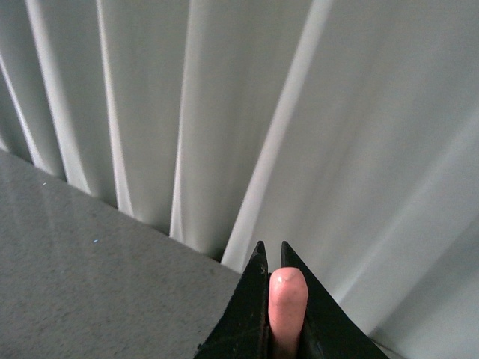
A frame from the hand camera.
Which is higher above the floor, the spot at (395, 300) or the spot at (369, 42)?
the spot at (369, 42)
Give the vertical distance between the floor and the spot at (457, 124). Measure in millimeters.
about 383 mm
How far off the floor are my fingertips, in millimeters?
about 397 mm
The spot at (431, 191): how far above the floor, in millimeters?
about 309 mm
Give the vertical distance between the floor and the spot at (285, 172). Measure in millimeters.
about 258 mm
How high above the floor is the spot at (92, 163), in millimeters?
about 85 mm
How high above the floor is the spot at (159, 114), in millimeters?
about 252 mm
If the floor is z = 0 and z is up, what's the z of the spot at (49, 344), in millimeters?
about 0 mm
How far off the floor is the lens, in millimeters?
about 473 mm
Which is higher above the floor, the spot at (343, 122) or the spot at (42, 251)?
the spot at (343, 122)
